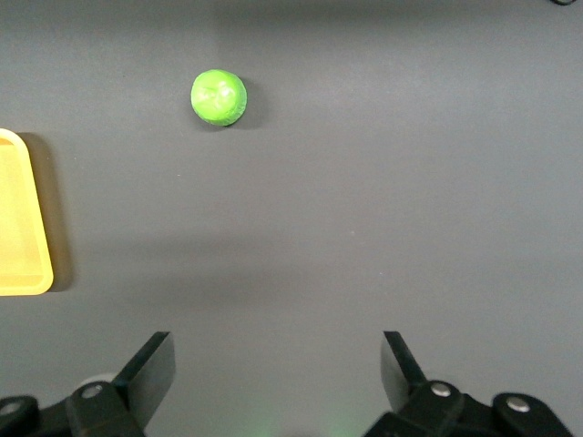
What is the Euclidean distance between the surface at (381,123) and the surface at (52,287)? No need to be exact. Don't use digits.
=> six hundred five millimetres
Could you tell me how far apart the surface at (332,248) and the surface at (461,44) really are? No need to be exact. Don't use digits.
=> three hundred fifty-six millimetres
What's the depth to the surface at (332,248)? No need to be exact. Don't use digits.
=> five hundred seventy-five millimetres
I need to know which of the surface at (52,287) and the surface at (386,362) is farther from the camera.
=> the surface at (52,287)
